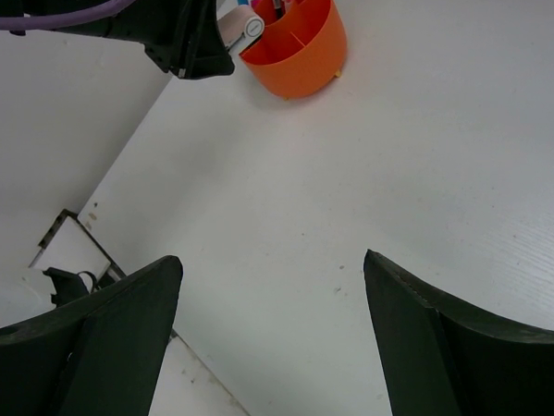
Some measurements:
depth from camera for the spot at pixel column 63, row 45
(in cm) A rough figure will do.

63 centimeters

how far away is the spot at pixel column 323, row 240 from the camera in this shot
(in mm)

463 millimeters

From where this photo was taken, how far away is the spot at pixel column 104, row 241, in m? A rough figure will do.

0.67 meters

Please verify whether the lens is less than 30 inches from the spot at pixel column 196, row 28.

Yes

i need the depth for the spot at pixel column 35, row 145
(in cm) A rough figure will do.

67 centimeters

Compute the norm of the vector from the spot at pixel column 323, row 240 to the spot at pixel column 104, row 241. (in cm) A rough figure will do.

43 centimeters

